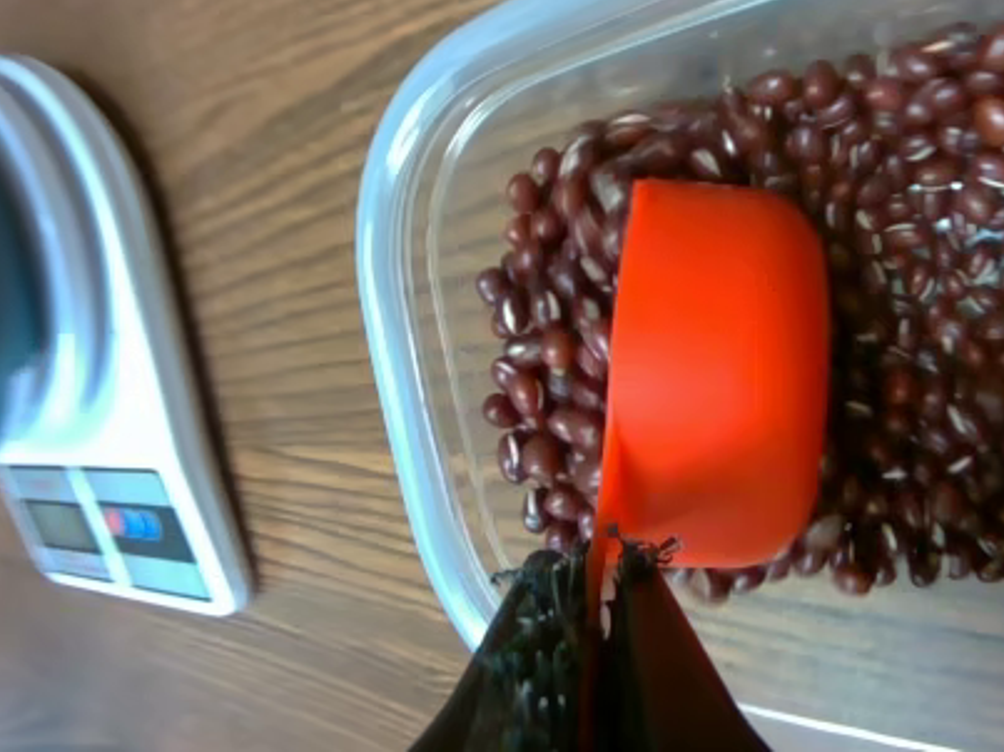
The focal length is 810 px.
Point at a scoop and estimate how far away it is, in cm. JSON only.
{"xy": [721, 307], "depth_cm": 11.4}
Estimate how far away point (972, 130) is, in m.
0.119
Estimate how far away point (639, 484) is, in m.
0.113
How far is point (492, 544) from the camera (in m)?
0.138
